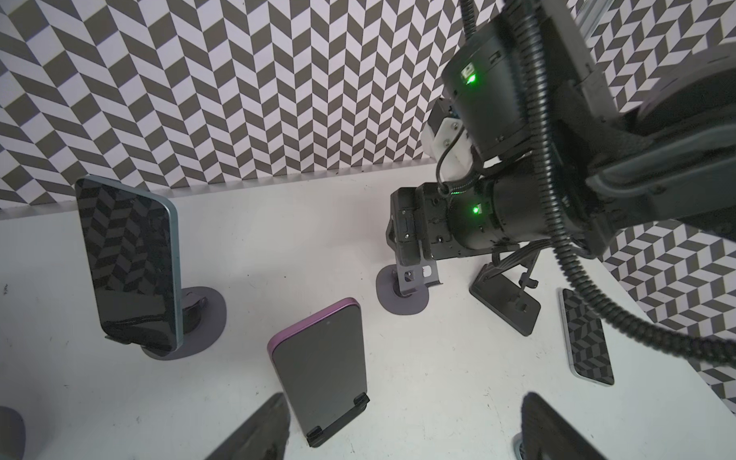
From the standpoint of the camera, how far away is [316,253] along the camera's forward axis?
427mm

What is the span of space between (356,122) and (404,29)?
0.500 feet

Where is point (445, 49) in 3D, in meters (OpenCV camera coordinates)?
(0.139, -0.291, 0.482)

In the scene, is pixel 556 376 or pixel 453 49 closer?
pixel 556 376

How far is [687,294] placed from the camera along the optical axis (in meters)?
0.44

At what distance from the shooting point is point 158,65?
1.215ft

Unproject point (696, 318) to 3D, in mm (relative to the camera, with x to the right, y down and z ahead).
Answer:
(626, 153, 429)

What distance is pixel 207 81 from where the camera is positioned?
0.40 m

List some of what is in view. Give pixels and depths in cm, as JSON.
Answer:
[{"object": "purple phone", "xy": [318, 365], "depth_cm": 22.3}, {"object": "blue-edged phone", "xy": [126, 264], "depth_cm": 25.4}, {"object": "black stand", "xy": [339, 421], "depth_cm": 28.9}]

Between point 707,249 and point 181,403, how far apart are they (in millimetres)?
812

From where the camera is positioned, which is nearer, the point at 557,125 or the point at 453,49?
the point at 557,125

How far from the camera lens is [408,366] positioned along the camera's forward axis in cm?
34.2

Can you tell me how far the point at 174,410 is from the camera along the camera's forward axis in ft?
0.95

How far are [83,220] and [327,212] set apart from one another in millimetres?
282

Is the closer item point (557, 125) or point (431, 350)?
point (557, 125)

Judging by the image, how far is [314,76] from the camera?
0.44 metres

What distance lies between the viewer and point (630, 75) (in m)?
0.49

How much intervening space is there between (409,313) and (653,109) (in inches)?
12.98
